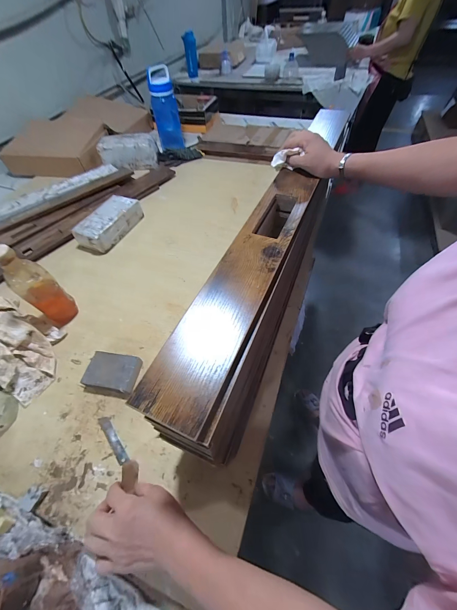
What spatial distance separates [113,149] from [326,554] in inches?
69.70

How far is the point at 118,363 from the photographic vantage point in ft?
1.637

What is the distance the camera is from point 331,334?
177.4cm

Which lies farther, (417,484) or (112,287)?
(112,287)

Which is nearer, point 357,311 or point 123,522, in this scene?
point 123,522

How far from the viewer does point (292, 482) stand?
3.449 feet

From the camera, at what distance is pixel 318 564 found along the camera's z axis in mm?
941

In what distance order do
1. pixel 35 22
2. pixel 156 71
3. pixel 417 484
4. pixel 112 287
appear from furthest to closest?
pixel 35 22 > pixel 156 71 > pixel 112 287 > pixel 417 484

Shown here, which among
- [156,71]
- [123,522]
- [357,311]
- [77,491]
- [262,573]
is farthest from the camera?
[357,311]

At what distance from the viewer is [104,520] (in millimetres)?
323

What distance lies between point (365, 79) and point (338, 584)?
7.960 feet

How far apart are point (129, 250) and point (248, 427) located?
1.925 feet

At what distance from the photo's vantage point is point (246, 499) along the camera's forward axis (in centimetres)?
38.0

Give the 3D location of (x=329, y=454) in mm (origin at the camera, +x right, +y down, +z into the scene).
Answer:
(184, 271, 453)

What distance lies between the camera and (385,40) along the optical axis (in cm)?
150.8

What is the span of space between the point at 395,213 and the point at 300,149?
178.4cm

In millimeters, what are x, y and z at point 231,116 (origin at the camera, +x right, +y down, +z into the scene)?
(17, -985, 1304)

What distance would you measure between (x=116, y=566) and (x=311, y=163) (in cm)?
69.9

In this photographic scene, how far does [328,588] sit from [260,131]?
6.132 feet

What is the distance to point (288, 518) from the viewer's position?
1.060 metres

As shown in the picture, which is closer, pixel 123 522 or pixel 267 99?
pixel 123 522

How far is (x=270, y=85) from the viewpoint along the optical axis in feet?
5.064

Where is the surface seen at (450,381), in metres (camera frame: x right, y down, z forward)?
(0.174, 0.060, 0.196)
